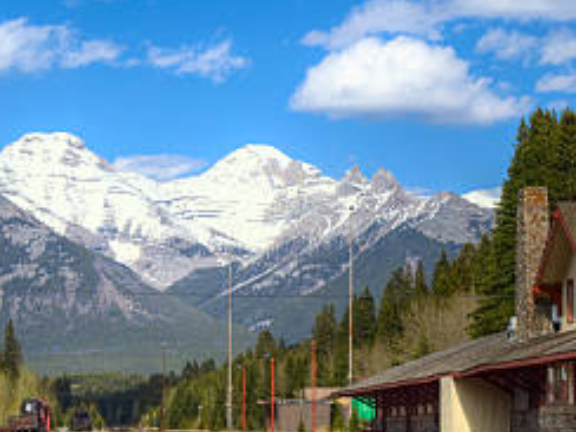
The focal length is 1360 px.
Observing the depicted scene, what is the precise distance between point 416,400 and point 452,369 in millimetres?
10062

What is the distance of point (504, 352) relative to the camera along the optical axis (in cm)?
4671

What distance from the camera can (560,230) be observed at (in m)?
46.3

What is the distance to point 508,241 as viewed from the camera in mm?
76378

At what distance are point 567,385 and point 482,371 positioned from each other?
3.67 meters

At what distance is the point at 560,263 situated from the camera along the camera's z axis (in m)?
48.4

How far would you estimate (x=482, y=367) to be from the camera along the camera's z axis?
44202 mm

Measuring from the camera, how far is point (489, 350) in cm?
5188

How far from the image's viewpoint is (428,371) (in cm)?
5481

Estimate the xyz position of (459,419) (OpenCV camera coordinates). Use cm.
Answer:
(623, 738, 4942)

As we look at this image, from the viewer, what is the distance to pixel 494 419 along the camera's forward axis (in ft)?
165

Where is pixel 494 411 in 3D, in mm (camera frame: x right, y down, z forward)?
(7665, 7273, 50305)

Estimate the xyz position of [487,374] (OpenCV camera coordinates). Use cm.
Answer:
(687, 545, 4666)

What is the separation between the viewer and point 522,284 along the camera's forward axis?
167ft
